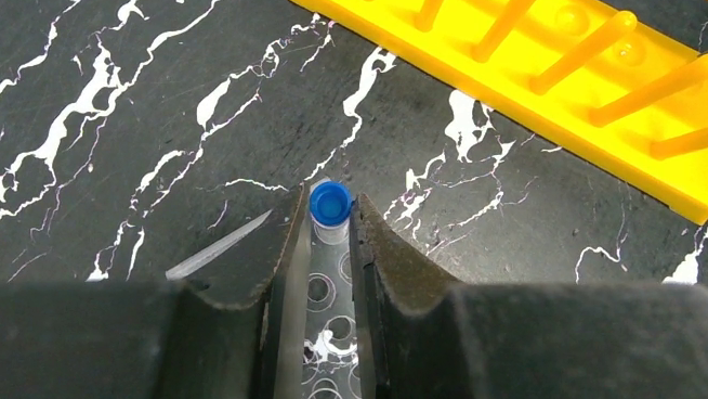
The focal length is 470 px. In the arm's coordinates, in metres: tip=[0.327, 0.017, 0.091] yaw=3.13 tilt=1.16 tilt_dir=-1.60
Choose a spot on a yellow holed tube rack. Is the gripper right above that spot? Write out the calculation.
Yellow holed tube rack: pixel (629, 68)
Going straight down, the gripper lands at: (328, 202)
Offset right in the image: about 0.151 m
Offset up in the image: about 0.077 m
Image right, in the arm's axes = (cos(yaw), sin(yaw)) = (cos(3.13), sin(3.13)) = (-1.000, 0.012)
Image up, in the arm's axes = (-sin(yaw), cos(yaw)) = (-0.012, -1.000)
Move = offset right * image right + offset up * image up = 0.151 * (-1.000, 0.012) + 0.077 * (-0.012, -1.000) = (-0.152, -0.075) m
Target = tip + move = (0.327, 0.017) + (-0.152, -0.075) = (0.175, -0.058) m
Distance to move = sqrt((-0.152)^2 + (-0.075)^2) = 0.169 m
Lined up (within 0.02 m)? 0.169 >= 0.02, so no
